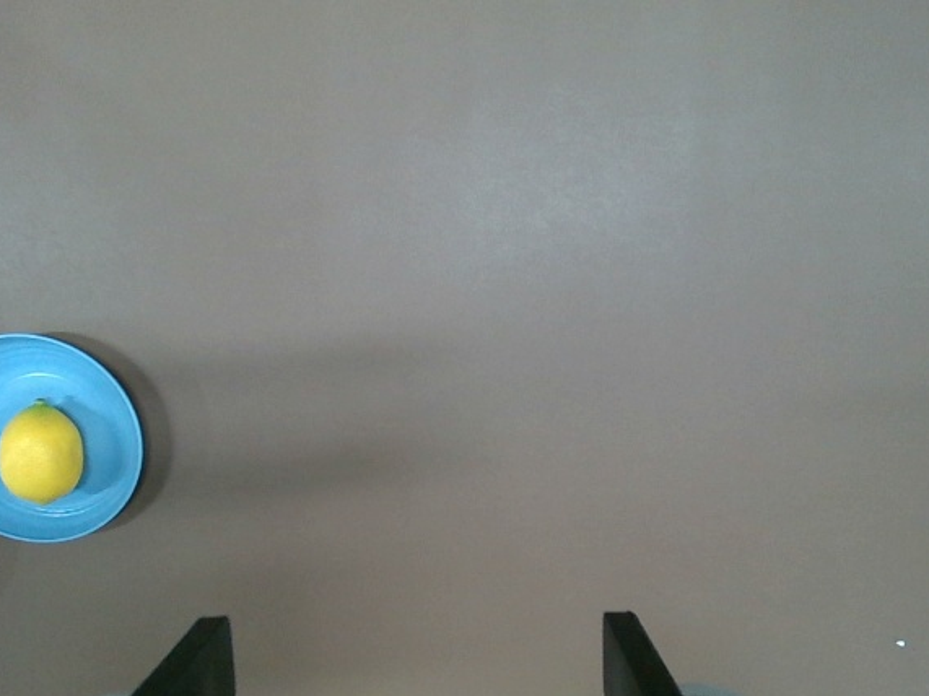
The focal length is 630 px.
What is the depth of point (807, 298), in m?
0.59
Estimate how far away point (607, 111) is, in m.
0.55
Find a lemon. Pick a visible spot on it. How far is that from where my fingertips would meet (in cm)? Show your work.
Where the fingertips would meet: pixel (419, 622), depth ≈ 16.4 cm
Lemon: pixel (39, 446), depth ≈ 53.4 cm
Ahead = object depth − fingertip depth = 53.4 − 16.4 = 37.0 cm
Right of the fingertips ≈ -34.9 cm
Down from the fingertips ≈ -1.4 cm
Total distance = √(ahead² + right² + down²) = √(37.0² + (-34.9)² + (-1.4)²) = 50.9 cm
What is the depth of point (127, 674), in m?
0.65
